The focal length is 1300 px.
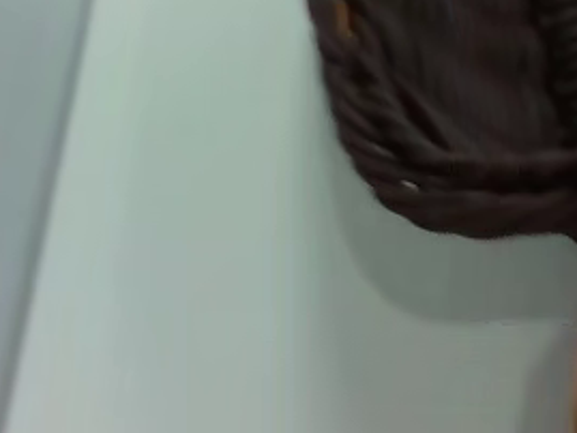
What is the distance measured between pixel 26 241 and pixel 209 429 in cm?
9.9

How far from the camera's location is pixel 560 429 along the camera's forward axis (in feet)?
1.162

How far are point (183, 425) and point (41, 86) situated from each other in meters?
0.134

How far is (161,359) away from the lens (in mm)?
421

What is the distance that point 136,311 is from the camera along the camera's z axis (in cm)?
43.1

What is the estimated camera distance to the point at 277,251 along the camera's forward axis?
16.24 inches

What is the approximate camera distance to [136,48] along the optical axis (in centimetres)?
46.9

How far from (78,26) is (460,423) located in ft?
0.691

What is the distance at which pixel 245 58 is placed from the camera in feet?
1.458

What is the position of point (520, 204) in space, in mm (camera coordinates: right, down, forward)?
(48, -3, 280)

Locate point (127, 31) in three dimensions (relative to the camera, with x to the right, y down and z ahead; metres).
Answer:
(-0.059, -0.068, 0.474)

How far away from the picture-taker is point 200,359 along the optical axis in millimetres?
413

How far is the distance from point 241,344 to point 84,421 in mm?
62

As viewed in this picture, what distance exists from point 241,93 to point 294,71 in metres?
0.020

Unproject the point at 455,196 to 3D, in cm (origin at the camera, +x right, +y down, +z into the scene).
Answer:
(3.5, -0.4, 28.3)

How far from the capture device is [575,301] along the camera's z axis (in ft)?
1.192

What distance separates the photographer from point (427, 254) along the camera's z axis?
38.8 cm

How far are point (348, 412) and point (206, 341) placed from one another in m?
0.055
